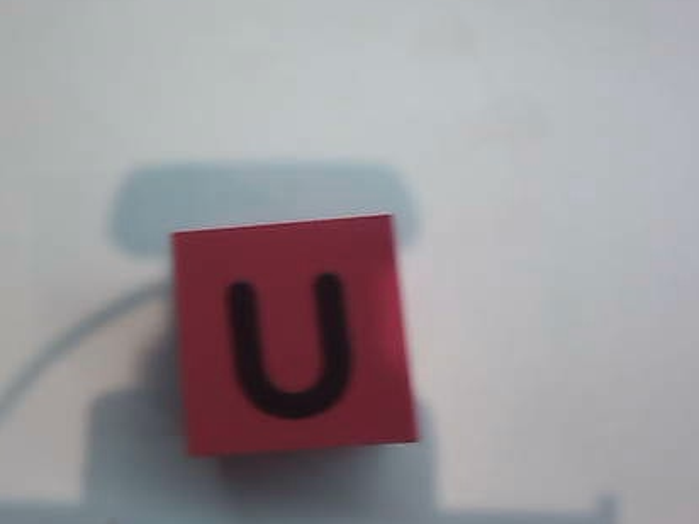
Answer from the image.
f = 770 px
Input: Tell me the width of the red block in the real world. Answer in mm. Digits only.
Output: 49
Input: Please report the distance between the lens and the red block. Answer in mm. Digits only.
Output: 172
